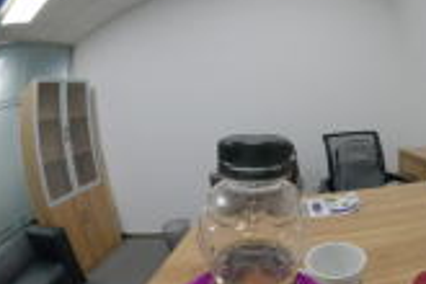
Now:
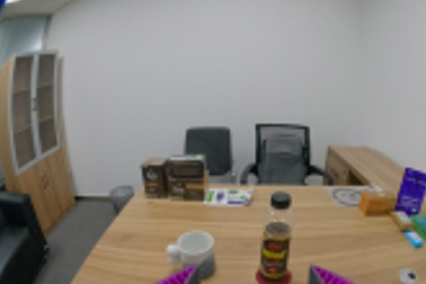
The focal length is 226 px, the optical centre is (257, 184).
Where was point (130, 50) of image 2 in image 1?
[169, 73]
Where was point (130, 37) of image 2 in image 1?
[167, 60]
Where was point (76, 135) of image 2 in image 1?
[118, 169]
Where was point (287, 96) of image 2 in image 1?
[346, 104]
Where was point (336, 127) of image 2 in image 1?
[399, 131]
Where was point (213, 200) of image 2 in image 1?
[310, 212]
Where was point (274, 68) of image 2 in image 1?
[327, 75]
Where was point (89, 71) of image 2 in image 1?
[125, 99]
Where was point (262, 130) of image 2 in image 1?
[330, 140]
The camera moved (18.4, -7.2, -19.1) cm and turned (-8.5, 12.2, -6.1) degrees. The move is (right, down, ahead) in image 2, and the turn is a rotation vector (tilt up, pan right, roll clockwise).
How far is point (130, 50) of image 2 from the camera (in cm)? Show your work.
In image 1: (169, 73)
Lens distortion: too large to triangulate
Estimated depth ≈ 156.1 cm
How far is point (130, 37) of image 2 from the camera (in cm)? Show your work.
In image 1: (167, 60)
Lens distortion: too large to triangulate
Estimated depth ≈ 149.9 cm
